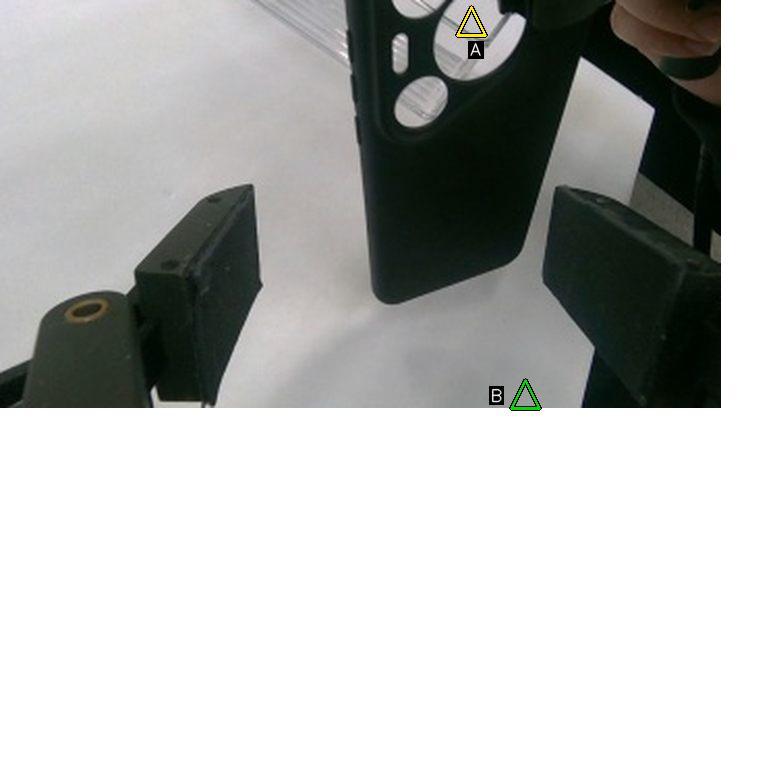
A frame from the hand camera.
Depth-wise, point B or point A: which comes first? point B
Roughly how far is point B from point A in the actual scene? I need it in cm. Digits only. 32.9
